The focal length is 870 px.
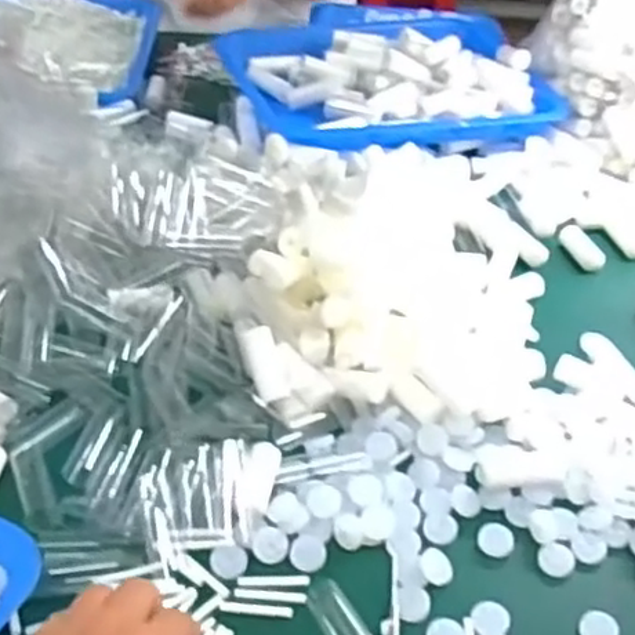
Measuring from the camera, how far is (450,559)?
0.514m

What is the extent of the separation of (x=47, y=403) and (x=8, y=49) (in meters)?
0.431

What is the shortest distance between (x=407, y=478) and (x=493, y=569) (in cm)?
7.9

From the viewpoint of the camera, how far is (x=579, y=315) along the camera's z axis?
2.409 ft

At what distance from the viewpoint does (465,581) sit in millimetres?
502

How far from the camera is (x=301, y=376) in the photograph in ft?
1.935

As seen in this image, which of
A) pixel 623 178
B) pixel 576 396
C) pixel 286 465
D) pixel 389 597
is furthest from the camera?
pixel 623 178

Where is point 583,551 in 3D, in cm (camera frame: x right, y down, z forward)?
(16.3, 14.3, 52.4)

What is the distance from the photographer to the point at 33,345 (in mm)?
619

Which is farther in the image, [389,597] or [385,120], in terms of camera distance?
[385,120]

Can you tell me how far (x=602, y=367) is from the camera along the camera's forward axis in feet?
2.131

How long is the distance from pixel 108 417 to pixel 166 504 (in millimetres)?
91

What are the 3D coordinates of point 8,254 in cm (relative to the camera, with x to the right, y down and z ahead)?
(-24.4, -4.9, 70.3)

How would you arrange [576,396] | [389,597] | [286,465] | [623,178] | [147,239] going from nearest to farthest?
[389,597] → [286,465] → [576,396] → [147,239] → [623,178]

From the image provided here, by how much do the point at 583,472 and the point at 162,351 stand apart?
29.8 cm

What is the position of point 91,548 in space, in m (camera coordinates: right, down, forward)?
(-0.131, 0.134, 0.503)

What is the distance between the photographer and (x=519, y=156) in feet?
2.955

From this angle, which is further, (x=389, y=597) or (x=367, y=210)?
(x=367, y=210)

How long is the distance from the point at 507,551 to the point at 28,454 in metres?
0.303

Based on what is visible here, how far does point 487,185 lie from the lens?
87.3 cm

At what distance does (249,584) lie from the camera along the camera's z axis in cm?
49.3

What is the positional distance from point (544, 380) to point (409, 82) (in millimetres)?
410

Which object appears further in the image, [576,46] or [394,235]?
[576,46]
